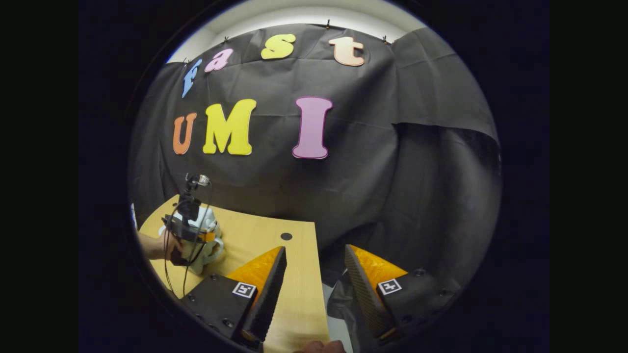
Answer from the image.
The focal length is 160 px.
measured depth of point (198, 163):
0.702 m
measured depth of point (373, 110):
0.636 m
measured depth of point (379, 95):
0.603 m
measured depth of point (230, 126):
0.662 m
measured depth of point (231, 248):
0.595 m
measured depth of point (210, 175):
0.740 m
